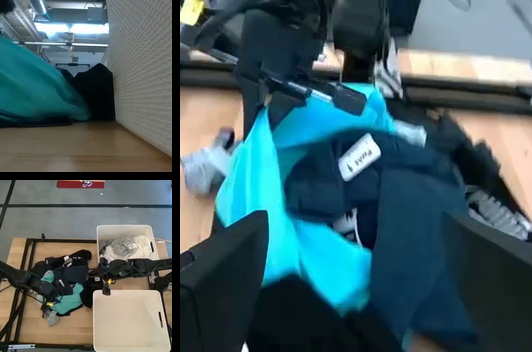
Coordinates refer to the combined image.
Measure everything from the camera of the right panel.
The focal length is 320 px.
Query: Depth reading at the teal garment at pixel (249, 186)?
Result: 31.6 centimetres
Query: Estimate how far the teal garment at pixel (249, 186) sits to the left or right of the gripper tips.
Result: left 8.6 centimetres
